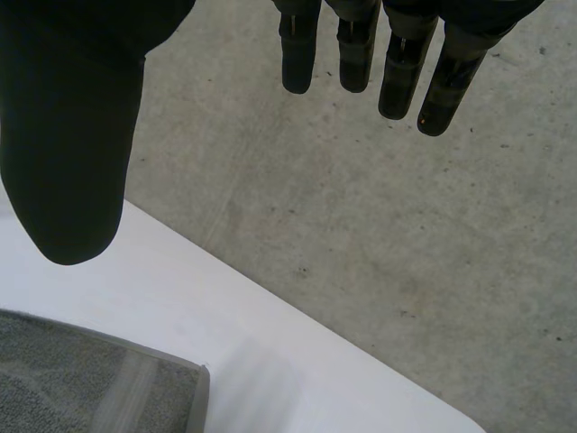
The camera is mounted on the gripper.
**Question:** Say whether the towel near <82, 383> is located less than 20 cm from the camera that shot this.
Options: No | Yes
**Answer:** No

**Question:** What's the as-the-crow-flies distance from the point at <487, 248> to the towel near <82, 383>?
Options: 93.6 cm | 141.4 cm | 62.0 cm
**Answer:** 62.0 cm

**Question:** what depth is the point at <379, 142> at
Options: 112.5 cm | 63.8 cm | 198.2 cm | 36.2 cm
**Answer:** 63.8 cm

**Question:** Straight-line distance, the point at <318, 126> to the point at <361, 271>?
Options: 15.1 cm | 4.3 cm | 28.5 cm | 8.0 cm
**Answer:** 28.5 cm

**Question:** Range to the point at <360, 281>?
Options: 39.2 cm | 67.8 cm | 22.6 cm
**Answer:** 67.8 cm

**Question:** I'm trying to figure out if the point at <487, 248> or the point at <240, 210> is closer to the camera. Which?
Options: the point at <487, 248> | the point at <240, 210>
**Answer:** the point at <487, 248>

